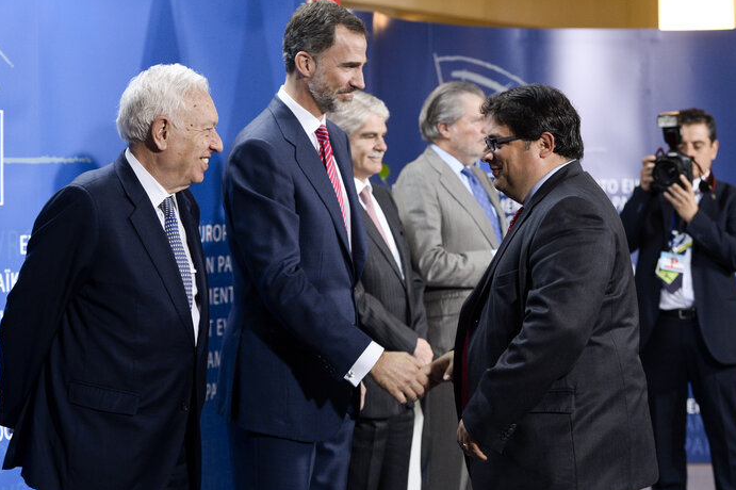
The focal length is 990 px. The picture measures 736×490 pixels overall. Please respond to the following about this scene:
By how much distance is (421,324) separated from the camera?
3.72m

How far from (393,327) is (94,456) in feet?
4.39

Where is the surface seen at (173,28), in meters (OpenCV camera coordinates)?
(-0.67, -0.74, 3.39)

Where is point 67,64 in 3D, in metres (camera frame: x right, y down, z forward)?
(-0.91, -0.55, 3.01)

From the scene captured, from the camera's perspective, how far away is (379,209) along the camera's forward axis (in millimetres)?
3756

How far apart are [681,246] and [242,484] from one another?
99.1 inches

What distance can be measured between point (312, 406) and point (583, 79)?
373 cm

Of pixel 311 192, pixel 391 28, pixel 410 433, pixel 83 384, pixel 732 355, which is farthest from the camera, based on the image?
pixel 391 28

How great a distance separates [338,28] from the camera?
2.98m

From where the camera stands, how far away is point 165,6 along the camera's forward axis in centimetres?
336

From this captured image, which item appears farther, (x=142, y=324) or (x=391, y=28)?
(x=391, y=28)

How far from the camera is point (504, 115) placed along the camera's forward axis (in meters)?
2.56

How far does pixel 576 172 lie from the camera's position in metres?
2.51

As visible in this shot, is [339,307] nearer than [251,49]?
Yes

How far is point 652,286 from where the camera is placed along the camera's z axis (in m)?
4.49

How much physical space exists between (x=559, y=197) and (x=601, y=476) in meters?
0.67

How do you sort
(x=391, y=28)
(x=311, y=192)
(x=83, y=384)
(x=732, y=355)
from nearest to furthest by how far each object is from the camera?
(x=83, y=384), (x=311, y=192), (x=732, y=355), (x=391, y=28)

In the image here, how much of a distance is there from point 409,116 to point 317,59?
8.79ft

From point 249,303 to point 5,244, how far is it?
721 millimetres

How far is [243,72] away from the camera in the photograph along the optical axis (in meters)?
3.68

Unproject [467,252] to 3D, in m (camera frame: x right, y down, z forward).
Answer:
(0.40, 0.03, 4.00)

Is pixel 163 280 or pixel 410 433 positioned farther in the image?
pixel 410 433

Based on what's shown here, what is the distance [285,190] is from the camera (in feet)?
9.11
